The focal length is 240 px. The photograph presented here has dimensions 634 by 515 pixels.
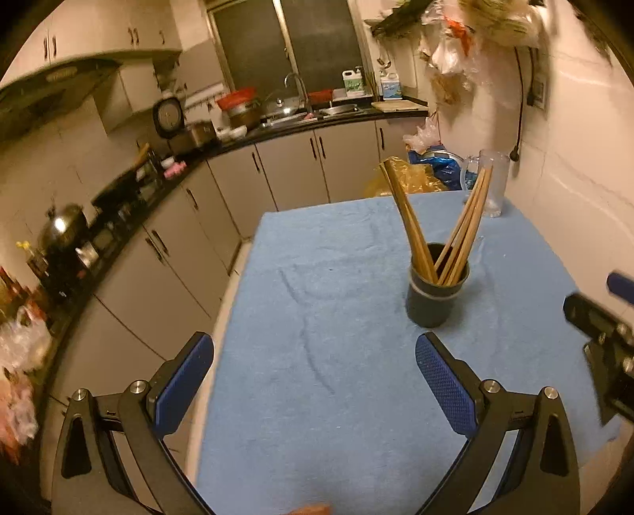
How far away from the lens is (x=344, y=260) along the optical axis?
466 millimetres

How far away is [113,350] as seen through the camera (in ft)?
1.90

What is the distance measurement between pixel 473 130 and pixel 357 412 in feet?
3.52

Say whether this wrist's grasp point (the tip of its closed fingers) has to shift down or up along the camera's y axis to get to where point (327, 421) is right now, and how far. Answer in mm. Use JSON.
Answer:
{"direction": "down", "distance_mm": 163}

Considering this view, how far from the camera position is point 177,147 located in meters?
1.27

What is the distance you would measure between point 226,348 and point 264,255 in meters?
0.23

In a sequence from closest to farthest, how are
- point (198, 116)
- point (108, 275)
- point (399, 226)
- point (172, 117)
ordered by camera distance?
point (399, 226) → point (108, 275) → point (172, 117) → point (198, 116)

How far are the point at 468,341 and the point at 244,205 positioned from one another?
1.60 metres

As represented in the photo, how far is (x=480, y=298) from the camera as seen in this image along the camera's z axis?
1.100ft

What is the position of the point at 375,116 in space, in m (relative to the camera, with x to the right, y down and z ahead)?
(0.347, -0.851, 1.188)

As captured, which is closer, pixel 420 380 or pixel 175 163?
pixel 420 380

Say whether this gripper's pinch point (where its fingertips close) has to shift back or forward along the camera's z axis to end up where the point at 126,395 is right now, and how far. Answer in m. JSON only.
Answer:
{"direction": "back", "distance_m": 0.074}

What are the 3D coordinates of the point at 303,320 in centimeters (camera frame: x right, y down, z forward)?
(-1.9, 9.0, 38.4)

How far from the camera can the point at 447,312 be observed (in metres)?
0.31

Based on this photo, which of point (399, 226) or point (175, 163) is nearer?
point (399, 226)

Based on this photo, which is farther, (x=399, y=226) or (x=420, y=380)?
(x=399, y=226)

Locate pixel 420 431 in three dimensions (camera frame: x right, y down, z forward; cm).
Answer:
(12.7, 20.2, 22.4)

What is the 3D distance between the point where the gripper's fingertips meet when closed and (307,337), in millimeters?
242

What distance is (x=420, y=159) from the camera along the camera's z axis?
934 mm

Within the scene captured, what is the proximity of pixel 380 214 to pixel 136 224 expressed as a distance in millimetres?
911

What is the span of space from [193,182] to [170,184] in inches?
8.08

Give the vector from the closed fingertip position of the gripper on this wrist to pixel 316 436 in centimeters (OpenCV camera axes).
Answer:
(0.2, 17.9, 11.7)

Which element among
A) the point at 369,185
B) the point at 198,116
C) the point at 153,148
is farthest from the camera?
the point at 198,116

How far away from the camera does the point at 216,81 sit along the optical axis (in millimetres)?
1382

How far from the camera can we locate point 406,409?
250 millimetres

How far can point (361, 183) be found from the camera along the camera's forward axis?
1.50 meters

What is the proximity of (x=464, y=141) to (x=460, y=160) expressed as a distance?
12.9 centimetres
